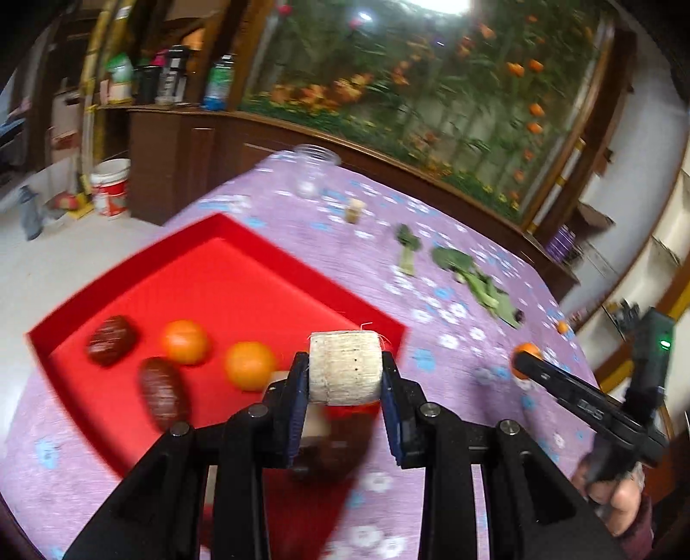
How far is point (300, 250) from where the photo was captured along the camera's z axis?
329 mm

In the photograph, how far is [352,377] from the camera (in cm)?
10.2

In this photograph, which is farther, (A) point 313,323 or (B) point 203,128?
(B) point 203,128

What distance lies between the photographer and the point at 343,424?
5.79 inches

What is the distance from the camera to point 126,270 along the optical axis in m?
0.164

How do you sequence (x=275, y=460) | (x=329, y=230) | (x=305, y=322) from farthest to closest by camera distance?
(x=329, y=230) > (x=305, y=322) > (x=275, y=460)

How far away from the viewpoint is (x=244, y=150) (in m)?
1.171

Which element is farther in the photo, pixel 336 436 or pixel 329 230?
pixel 329 230

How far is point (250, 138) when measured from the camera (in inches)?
44.34

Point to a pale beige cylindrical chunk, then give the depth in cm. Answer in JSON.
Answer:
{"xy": [345, 366], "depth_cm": 10.5}

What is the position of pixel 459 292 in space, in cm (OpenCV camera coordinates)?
(18.5, 0.4, 39.8)

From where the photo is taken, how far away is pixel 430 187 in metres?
1.225

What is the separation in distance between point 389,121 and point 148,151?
51.18 inches

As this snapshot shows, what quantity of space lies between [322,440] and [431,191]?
1.332 metres

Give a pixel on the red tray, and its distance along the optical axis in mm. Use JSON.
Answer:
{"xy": [224, 280], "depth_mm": 235}

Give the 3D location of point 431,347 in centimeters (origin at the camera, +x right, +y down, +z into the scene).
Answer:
(9.9, 6.5, 28.3)

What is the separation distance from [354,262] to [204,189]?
136.3 centimetres

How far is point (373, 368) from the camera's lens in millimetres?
105

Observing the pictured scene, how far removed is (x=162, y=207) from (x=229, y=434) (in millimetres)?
1640
